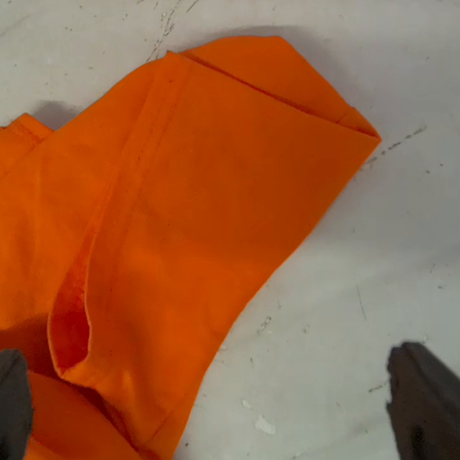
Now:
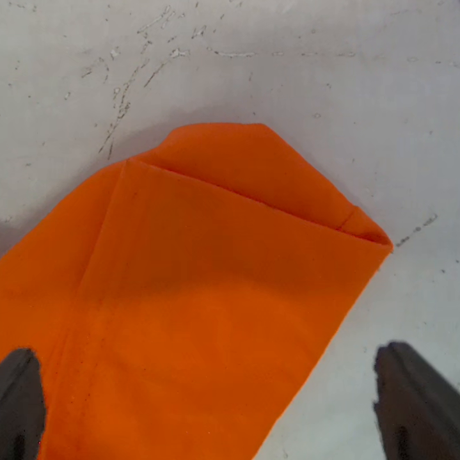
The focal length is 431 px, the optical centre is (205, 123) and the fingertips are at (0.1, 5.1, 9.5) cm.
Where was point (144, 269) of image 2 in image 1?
[174, 138]
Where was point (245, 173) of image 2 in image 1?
[262, 73]
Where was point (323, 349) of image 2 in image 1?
[318, 220]
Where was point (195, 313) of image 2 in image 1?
[213, 179]
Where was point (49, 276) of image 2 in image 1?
[101, 139]
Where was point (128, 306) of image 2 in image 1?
[160, 166]
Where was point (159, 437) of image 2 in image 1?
[177, 270]
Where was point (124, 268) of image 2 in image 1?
[159, 136]
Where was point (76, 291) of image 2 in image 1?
[121, 152]
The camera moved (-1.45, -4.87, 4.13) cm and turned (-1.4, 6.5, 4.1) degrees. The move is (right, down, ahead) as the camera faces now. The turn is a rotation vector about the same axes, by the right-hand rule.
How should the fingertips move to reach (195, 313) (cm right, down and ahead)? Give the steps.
Match in image 1: (213, 179)
Lens distortion: small
Corrected for the turn = (213, 179) rotated by (1.4, -6.5, -4.1) degrees = (168, 170)
Parallax in y = 170 - 313 = -143 px
Pixels from centre = 170 - 123 = 47 px
Depth = (focal length * move down - pixels from centre * move ahead) / parallax = (431 * (-4.87) - 47 * 4.13) / (-143) = (-2098.97 - 194.11) / (-143) = -2293.08 / (-143) = 16.0 cm
Right of the camera: about -0.4 cm
Down from the camera: about 6.6 cm
From the fingertips = (right, down, depth) - fingertips = (-0.4, 6.6, 16.0) - (0.1, 5.1, 9.5) = (-0.5, 1.5, 6.5) cm
If I closed now, would that point be between the fingertips? no
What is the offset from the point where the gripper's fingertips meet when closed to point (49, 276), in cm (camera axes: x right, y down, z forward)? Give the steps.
Match in image 1: (101, 139)
Lens distortion: small
Corrected for the turn = (101, 139) rotated by (1.4, -6.5, -4.1) degrees = (49, 138)
Parallax in y = 138 - 276 = -138 px
Pixels from centre = 138 - 123 = 15 px
Depth = (focal length * move down - pixels from centre * move ahead) / parallax = (431 * (-4.87) - 15 * 4.13) / (-138) = (-2098.97 - 61.95) / (-138) = -2160.92 / (-138) = 15.7 cm
Right of the camera: about -5.7 cm
Down from the camera: about 5.2 cm
From the fingertips = (right, down, depth) - fingertips = (-5.7, 5.2, 15.7) - (0.1, 5.1, 9.5) = (-5.8, 0.1, 6.2) cm
If I closed now, would that point be between the fingertips? no
